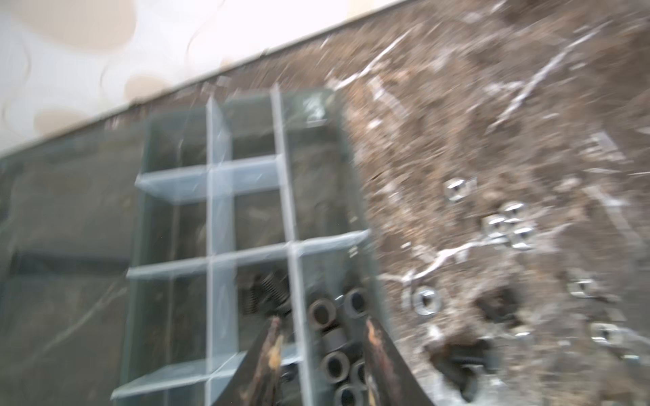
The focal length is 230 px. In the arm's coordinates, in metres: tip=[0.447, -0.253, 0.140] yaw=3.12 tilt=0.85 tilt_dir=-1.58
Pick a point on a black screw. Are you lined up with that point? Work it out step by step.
Black screw: at (477, 354)
Spot straight below the gripper: (324, 313)
Offset right in the picture ≈ 0.128 m
Offset up in the picture ≈ -0.030 m
Picture right, in the arm's axes = (cos(yaw), sin(yaw)) = (cos(3.12), sin(3.12)) = (-1.000, 0.022)
Picture up, in the arm's axes = (-sin(yaw), cos(yaw)) = (-0.022, -1.000)
Move = offset right · picture right + offset up · picture up = 0.128 · (-1.000, 0.022) + (-0.030) · (-0.022, -1.000) = (-0.127, 0.033) m
New position = tip + move = (0.447, -0.253) + (-0.127, 0.033) = (0.320, -0.220) m
Distance to move = √((-0.127)² + 0.033²) = 0.131 m
Lined up (within 0.02 m)? 0.131 ≥ 0.02, so no
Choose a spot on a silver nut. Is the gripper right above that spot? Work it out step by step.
Silver nut: at (457, 188)
Spot straight below the gripper: (324, 313)
Offset right in the picture ≈ 0.147 m
Offset up in the picture ≈ 0.116 m
Picture right, in the arm's axes = (cos(yaw), sin(yaw)) = (cos(3.12), sin(3.12)) = (-1.000, 0.022)
Picture up, in the arm's axes = (-sin(yaw), cos(yaw)) = (-0.022, -1.000)
Move = offset right · picture right + offset up · picture up = 0.147 · (-1.000, 0.022) + 0.116 · (-0.022, -1.000) = (-0.150, -0.113) m
New position = tip + move = (0.447, -0.253) + (-0.150, -0.113) = (0.297, -0.366) m
Distance to move = √((-0.150)² + (-0.113)²) = 0.188 m
Lined up (within 0.02 m)? 0.188 ≥ 0.02, so no
